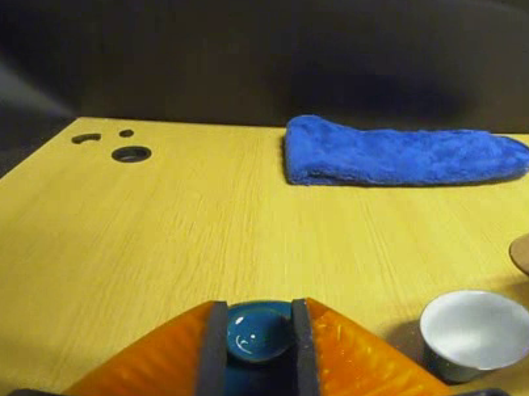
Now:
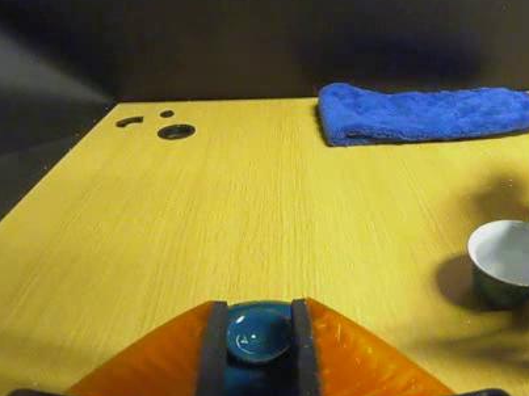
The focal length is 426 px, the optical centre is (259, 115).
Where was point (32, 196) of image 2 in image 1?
out of view
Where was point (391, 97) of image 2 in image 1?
[364, 134]
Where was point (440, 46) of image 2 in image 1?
[421, 81]
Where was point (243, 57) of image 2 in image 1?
[209, 79]
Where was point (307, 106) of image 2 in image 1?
[273, 138]
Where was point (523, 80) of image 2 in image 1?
[505, 125]
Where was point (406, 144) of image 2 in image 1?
[373, 186]
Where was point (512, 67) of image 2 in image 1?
[494, 111]
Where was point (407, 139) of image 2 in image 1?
[375, 180]
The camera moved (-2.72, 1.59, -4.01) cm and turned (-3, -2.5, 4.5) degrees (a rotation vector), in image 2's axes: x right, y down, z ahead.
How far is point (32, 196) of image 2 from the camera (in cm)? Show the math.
Match in image 1: out of view, so can't triangulate
Estimated depth ≈ 43.8 cm
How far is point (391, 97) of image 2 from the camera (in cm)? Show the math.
Match in image 1: (364, 134)
Lens distortion: small
With the camera's turn undone = (364, 134) rotated by (3, 2.5, -4.5) degrees = (384, 103)
Shift in x = 384 - 391 = -7 px, too small to triangulate
Estimated depth ≈ 66.1 cm
